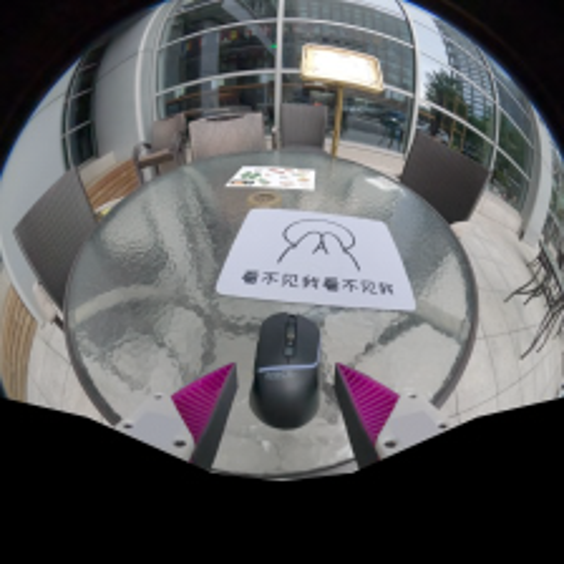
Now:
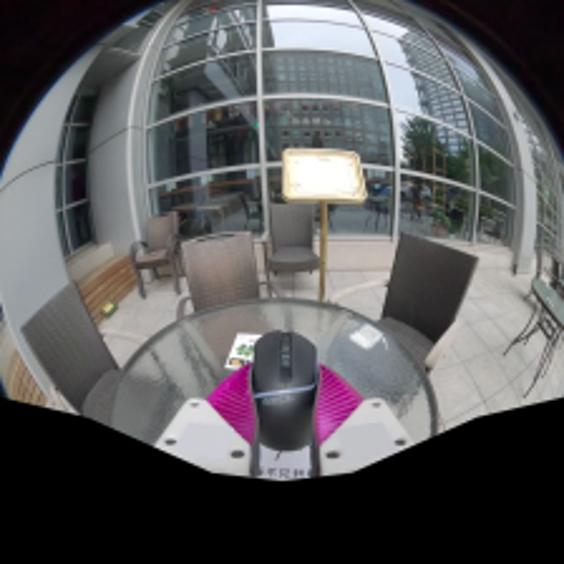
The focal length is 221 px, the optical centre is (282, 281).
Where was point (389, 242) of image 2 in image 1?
[401, 159]
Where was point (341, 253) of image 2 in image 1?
[351, 160]
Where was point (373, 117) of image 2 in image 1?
[397, 52]
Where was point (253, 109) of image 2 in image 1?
[270, 31]
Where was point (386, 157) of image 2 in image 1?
[407, 86]
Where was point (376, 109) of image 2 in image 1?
[400, 47]
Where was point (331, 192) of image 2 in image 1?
[348, 79]
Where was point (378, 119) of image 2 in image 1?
[402, 55]
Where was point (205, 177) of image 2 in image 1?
[215, 82]
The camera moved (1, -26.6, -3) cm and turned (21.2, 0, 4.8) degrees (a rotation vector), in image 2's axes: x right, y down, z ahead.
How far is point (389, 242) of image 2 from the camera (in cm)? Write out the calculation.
In image 1: (401, 159)
Lens distortion: too large to triangulate
Depth by eye ≈ 287.5 cm
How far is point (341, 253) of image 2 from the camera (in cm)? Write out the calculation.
In image 1: (351, 160)
Lens distortion: too large to triangulate
Depth by eye ≈ 296.6 cm
